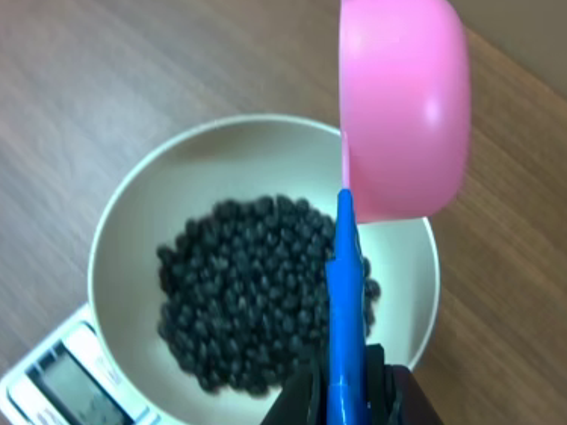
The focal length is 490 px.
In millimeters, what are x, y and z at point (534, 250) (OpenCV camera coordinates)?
(196, 30, 359)

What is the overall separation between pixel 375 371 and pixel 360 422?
0.011 meters

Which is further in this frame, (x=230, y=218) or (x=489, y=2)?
(x=489, y=2)

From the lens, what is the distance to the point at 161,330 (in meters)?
0.278

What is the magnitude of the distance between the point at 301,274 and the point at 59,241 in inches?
6.70

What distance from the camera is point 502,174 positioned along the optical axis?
15.24 inches

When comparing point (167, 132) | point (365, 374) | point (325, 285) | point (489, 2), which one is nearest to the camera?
point (365, 374)

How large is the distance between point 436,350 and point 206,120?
24.5 centimetres

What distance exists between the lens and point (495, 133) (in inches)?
15.91

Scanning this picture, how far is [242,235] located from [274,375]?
0.276 feet

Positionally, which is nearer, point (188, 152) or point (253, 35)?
point (188, 152)

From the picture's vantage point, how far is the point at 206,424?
22.5 centimetres

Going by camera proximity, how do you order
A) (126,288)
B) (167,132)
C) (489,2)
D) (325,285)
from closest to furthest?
(126,288) → (325,285) → (167,132) → (489,2)

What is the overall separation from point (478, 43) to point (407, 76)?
0.390 m

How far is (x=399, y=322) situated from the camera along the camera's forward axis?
0.879 feet

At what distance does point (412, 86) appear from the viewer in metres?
0.116

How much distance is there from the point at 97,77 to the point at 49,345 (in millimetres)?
212

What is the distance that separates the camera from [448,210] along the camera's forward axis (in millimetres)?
372

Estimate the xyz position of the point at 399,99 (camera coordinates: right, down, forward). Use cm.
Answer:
(2.9, -2.8, 11.7)

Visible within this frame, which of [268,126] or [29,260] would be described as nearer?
[268,126]

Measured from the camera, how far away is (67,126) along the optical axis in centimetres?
39.1

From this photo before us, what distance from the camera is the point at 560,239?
0.364m

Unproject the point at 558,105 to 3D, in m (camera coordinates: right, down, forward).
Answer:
(0.254, -0.100, 0.421)
